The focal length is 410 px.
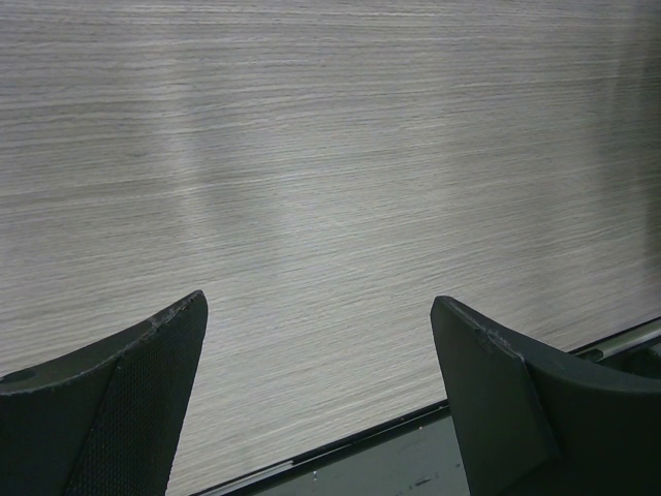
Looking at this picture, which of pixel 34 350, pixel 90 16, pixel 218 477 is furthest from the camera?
pixel 218 477

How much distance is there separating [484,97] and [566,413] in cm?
32.3

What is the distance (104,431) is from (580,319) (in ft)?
1.61

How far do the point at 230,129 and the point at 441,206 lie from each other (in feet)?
0.59

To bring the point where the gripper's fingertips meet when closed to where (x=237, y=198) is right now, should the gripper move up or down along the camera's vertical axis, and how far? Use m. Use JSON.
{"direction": "up", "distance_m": 0.053}

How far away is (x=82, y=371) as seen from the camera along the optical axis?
7.6cm

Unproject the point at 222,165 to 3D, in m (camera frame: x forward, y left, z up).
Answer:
(0.264, 0.071, 0.055)

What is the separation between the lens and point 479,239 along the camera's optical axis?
364 millimetres

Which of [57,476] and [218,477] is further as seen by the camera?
[218,477]

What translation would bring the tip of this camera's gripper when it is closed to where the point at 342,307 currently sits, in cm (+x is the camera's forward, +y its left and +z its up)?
(17.2, -1.2, -2.7)

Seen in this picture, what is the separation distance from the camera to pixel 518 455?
0.276ft

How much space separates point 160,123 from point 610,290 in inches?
19.27

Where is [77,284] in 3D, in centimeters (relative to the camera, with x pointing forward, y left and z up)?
(24.4, 15.4, -2.1)

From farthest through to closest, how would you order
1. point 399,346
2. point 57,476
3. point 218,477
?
point 399,346, point 218,477, point 57,476

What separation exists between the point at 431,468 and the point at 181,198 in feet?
1.11

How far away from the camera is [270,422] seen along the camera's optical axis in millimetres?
315

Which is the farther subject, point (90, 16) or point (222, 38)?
point (222, 38)

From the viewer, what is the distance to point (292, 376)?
1.033ft

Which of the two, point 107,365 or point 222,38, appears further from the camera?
point 222,38

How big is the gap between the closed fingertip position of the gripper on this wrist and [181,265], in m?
0.15

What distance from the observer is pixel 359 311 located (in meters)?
0.33

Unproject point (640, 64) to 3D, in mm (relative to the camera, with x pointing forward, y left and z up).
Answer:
(406, -313, 188)

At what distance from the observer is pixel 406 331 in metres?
0.35

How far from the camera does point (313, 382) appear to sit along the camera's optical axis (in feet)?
1.06

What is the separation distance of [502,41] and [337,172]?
0.18 metres

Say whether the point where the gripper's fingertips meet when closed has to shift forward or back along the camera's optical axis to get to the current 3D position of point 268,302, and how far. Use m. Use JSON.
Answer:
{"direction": "forward", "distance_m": 0.146}

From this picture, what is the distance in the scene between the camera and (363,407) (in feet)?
1.14
